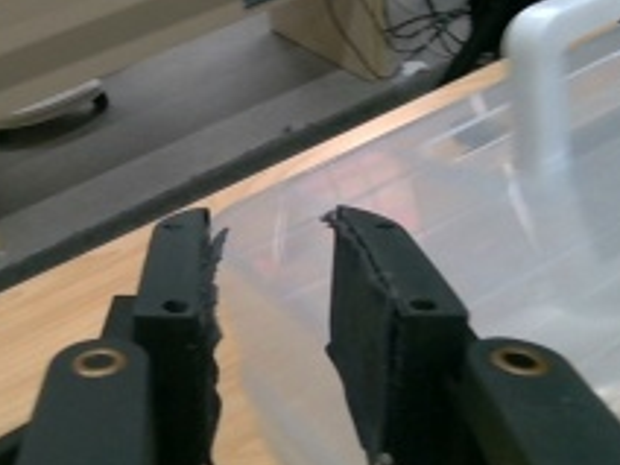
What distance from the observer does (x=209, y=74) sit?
2054 millimetres

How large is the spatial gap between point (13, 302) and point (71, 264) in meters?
0.057

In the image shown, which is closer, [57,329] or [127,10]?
[57,329]

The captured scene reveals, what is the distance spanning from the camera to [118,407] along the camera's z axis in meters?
0.061

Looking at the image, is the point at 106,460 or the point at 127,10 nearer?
the point at 106,460

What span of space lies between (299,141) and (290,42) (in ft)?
1.993

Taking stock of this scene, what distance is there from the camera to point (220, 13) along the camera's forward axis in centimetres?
153.0

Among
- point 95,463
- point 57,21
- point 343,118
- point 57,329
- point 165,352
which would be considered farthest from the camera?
point 343,118

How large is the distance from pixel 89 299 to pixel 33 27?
103.1 centimetres

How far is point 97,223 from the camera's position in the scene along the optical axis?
60.21 inches

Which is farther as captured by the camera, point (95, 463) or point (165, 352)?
point (165, 352)

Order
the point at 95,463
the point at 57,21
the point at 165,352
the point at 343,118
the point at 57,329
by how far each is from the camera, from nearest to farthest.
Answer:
1. the point at 95,463
2. the point at 165,352
3. the point at 57,329
4. the point at 57,21
5. the point at 343,118

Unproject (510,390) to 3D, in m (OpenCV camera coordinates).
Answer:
(0.020, 0.016, 0.070)

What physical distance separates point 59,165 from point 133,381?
1.832 m

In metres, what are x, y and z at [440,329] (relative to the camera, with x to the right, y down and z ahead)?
(0.015, 0.011, 0.079)

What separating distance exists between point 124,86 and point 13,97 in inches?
29.61

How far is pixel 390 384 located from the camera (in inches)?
3.23

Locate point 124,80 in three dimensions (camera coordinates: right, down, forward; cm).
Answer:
(-63.6, -52.1, 209.4)

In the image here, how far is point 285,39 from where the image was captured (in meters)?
2.180

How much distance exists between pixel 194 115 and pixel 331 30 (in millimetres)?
478

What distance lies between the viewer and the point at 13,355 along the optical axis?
0.446 metres

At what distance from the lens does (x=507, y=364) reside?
76 mm

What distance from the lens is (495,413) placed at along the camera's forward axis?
0.220 feet
